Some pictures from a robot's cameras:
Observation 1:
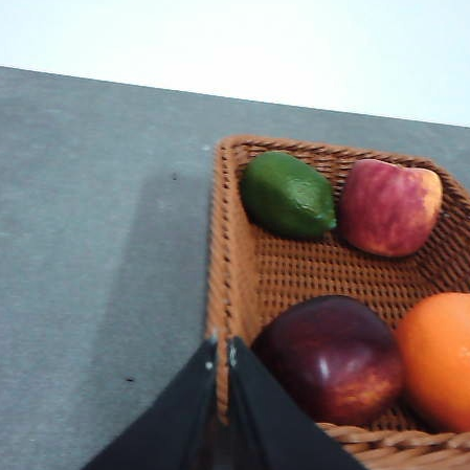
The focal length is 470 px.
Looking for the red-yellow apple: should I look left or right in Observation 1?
Right
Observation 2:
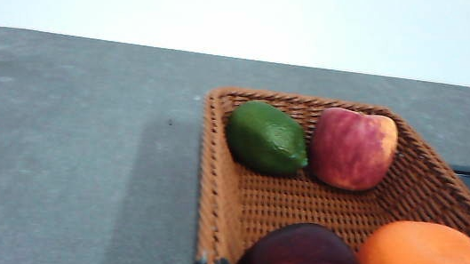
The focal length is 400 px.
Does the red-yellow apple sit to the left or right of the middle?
Right
